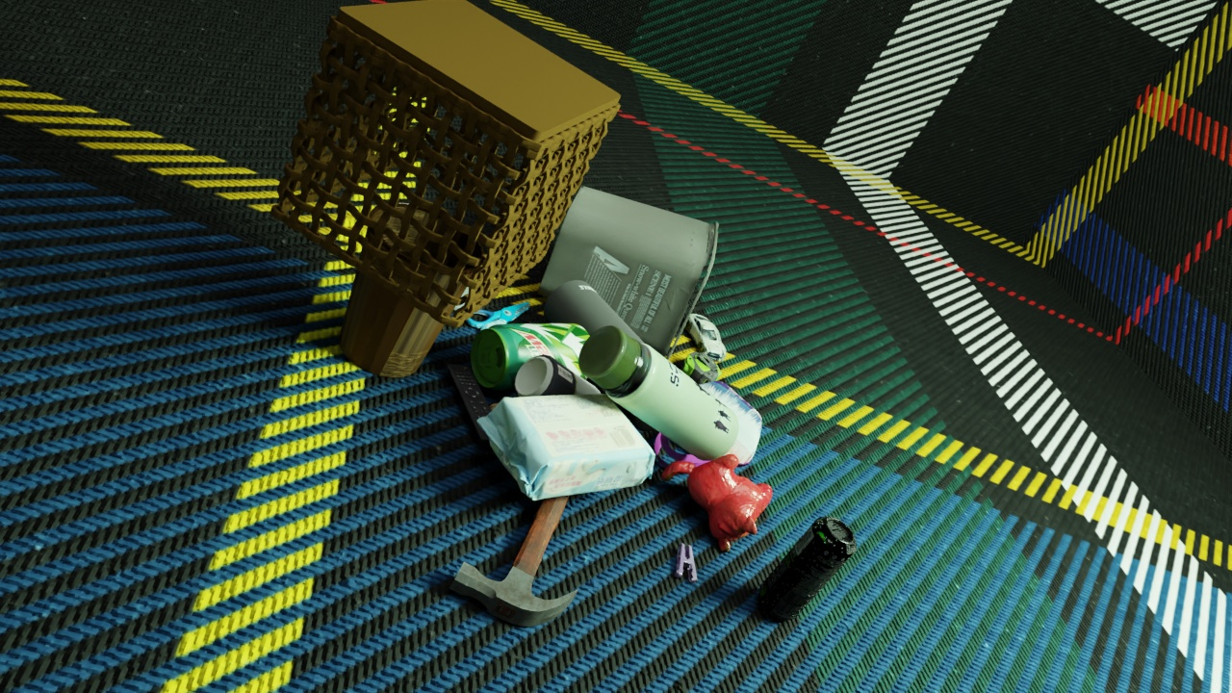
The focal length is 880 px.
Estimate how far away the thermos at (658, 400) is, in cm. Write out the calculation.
Edges: (586, 341), (732, 448)
Physical size parallel to the image plane ≈ 21.5 cm
Size in the image = √((732 - 586)² + (448 - 341)²) = 181 px
Distance from the camera = focal length · physical size / size in the image = 880 · 21.5 / 181 = 104.5 cm
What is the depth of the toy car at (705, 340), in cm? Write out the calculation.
Edges: (690, 313), (721, 361)
Physical size parallel to the image plane ≈ 9.4 cm
Size in the image = √((721 - 690)² + (361 - 313)²) = 57 px
Distance from the camera = focal length · physical size / size in the image = 880 · 9.4 / 57 = 145.1 cm
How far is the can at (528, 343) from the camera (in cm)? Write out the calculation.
Edges: (470, 357), (579, 357)
Physical size parallel to the image plane ≈ 13.8 cm
Size in the image = 579 - 470 = 109 px
Distance from the camera = focal length · physical size / size in the image = 880 · 13.8 / 109 = 111.4 cm
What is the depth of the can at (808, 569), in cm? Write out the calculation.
Edges: (846, 525), (764, 614)
Physical size parallel to the image plane ≈ 13.6 cm
Size in the image = √((846 - 764)² + (614 - 525)²) = 121 px
Distance from the camera = focal length · physical size / size in the image = 880 · 13.6 / 121 = 98.9 cm
